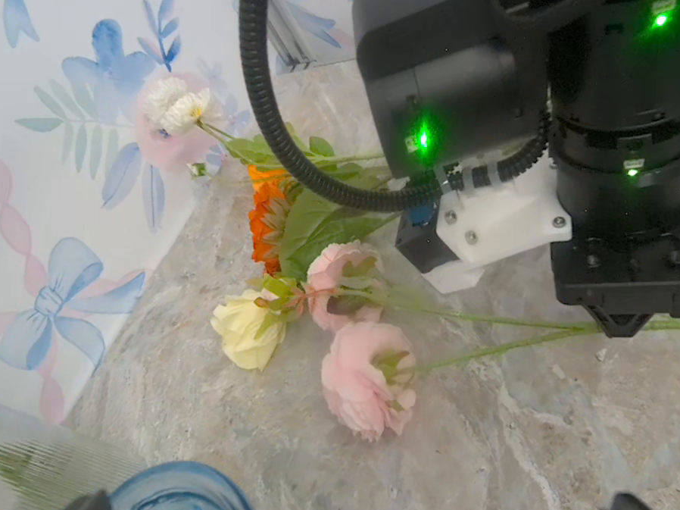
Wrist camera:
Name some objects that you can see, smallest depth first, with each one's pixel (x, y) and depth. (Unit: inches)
1. pink flower: [366, 373], 14.5 in
2. pink flower: [331, 311], 17.2 in
3. white rose: [239, 322], 18.1 in
4. orange flower: [267, 220], 19.6 in
5. white rose: [164, 92], 27.0 in
6. pink flower: [163, 150], 27.2 in
7. white rose: [188, 111], 28.0 in

